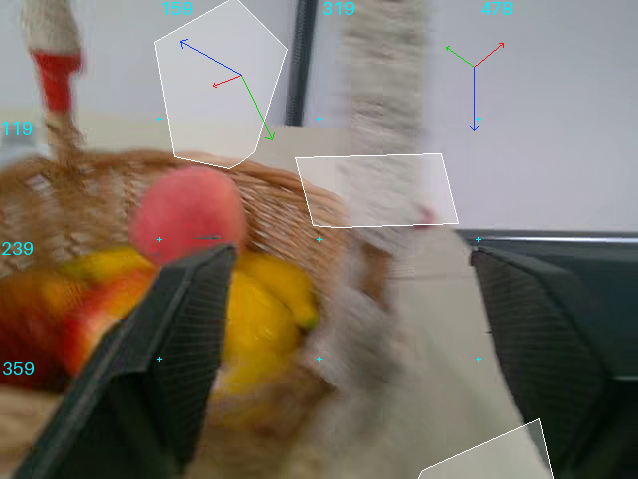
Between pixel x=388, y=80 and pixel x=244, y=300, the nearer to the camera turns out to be pixel x=388, y=80.
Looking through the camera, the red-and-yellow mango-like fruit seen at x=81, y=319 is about 19.4 cm away.
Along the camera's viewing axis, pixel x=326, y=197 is 24.9 cm out.
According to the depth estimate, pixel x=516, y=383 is 8.1 cm from the camera.
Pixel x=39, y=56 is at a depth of 18.4 cm.
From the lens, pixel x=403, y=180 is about 9.3 cm away.
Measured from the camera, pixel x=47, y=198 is 23.9 cm away.
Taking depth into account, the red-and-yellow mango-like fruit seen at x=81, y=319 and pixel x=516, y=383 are 19.4 cm apart.
